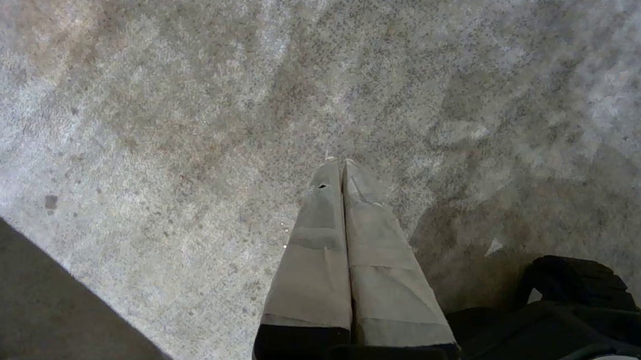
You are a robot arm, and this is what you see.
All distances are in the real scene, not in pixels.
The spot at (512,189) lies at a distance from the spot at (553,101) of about 0.122 m.
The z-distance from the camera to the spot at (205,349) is 0.545 m.
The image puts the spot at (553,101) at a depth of 0.482 m.
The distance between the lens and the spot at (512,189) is 0.505 m.
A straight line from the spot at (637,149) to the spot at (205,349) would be 0.666 m long.
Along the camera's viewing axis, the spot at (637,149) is 0.497 m out.
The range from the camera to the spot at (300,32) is 0.460 m.
